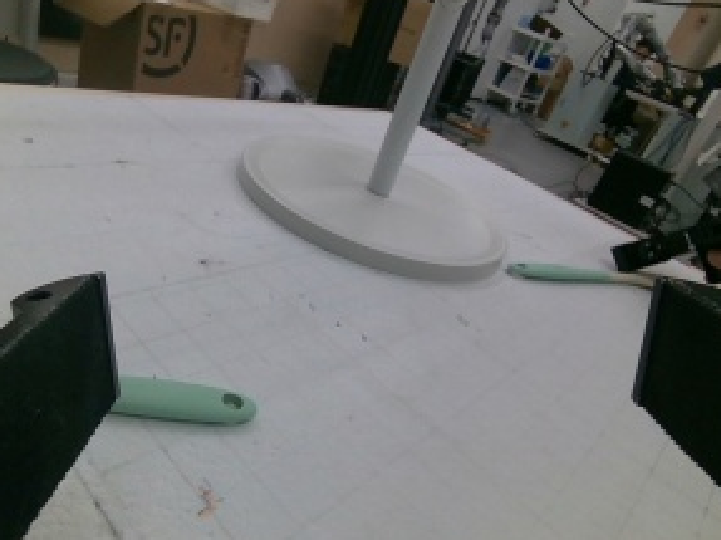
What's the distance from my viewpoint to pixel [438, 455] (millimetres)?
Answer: approximately 214 mm
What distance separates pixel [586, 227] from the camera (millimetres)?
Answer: approximately 584 mm
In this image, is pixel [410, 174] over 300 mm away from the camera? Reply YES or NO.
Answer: YES
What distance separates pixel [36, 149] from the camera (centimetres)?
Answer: approximately 31.5 cm
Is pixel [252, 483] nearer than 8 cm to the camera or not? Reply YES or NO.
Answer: NO
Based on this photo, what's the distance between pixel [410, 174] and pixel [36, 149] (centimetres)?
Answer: approximately 29.3 cm
